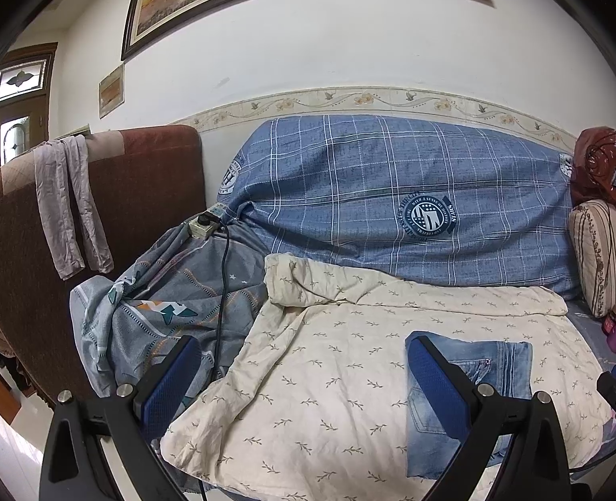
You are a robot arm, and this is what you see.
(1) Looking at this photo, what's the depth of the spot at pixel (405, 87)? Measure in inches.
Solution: 27.9 in.
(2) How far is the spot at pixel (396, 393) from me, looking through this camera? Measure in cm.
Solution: Approximately 31.1 cm.
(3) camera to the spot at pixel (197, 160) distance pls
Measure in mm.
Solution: Approximately 960 mm.
